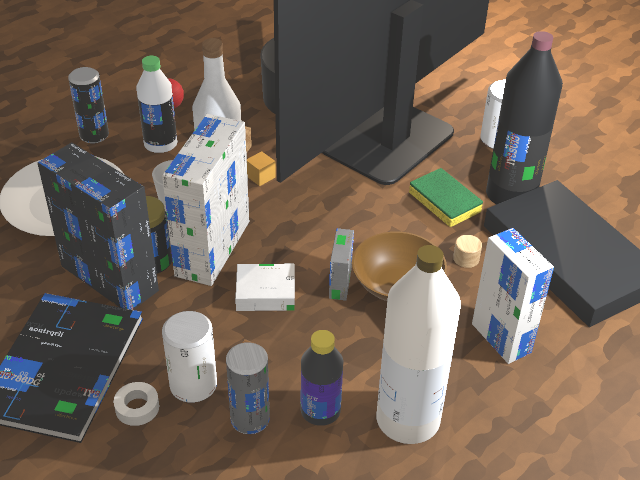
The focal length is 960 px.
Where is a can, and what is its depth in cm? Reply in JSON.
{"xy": [88, 104], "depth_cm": 168.0}
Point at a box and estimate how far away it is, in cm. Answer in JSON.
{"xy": [207, 198], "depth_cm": 137.5}
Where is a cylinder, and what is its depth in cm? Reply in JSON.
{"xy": [467, 251], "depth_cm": 150.3}
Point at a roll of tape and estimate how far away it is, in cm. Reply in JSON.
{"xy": [138, 413], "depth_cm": 128.5}
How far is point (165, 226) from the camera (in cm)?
145.4
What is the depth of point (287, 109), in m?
1.45
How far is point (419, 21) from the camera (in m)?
1.59
